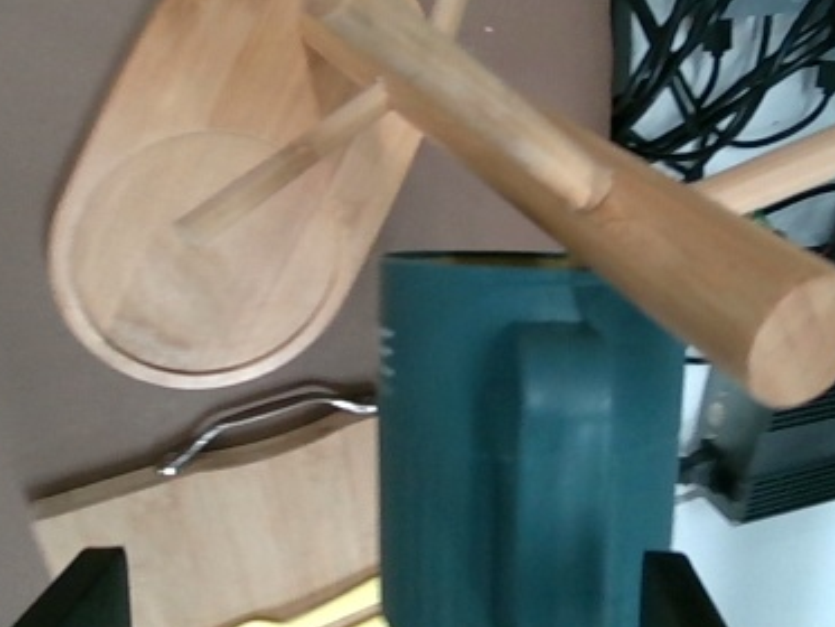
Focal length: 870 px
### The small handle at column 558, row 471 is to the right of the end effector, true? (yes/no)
yes

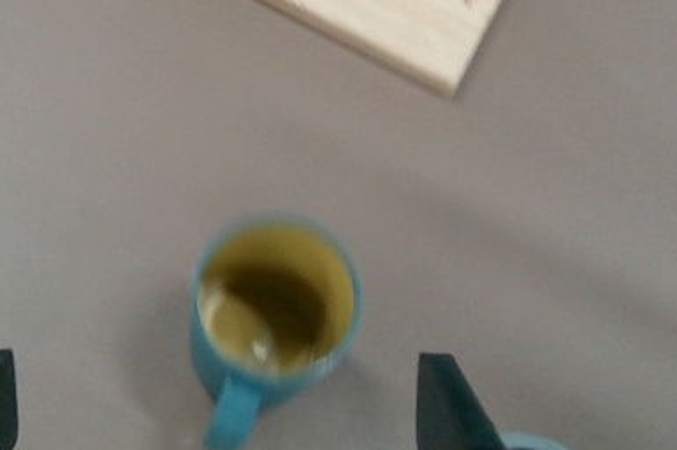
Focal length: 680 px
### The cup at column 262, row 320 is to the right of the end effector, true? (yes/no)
yes

